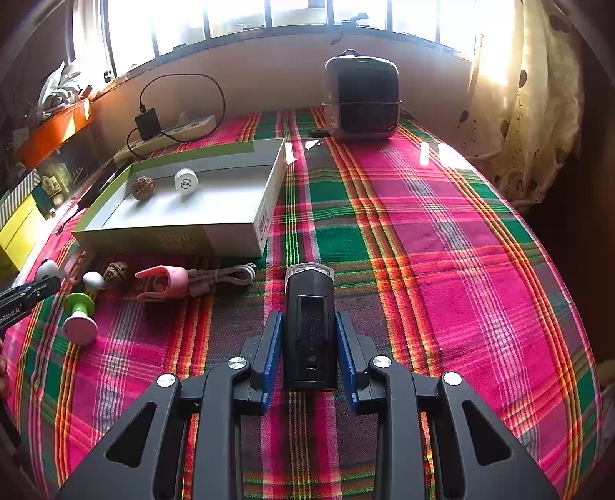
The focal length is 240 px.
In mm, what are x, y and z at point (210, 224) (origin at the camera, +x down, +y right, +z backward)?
(-23, -65, -151)

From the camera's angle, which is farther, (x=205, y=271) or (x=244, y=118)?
(x=244, y=118)

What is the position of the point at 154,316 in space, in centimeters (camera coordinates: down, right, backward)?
(4.3, -11.2, -14.6)

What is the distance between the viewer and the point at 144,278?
0.169m

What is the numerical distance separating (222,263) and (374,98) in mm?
289

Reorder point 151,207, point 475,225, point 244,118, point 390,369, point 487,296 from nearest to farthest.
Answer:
point 390,369 → point 487,296 → point 475,225 → point 151,207 → point 244,118

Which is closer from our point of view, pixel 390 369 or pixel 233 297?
pixel 390 369

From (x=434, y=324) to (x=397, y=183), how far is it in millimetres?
165

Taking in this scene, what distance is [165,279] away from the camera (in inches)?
5.51

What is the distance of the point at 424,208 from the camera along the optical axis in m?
0.208

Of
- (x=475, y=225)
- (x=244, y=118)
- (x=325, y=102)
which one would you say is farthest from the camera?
(x=244, y=118)

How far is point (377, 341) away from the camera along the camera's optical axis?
13.0cm

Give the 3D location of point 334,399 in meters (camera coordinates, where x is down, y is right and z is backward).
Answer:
(0.075, 0.016, -0.109)

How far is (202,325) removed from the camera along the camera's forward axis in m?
0.142

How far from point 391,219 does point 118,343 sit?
0.251m

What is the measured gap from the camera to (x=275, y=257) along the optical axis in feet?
0.576

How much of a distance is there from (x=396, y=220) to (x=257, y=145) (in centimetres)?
17.4

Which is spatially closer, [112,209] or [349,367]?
[349,367]

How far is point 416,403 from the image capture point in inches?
2.15

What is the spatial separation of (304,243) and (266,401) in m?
0.133

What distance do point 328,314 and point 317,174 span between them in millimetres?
185

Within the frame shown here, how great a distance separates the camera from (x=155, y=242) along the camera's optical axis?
16.9 cm

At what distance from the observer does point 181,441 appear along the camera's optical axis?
4.9cm
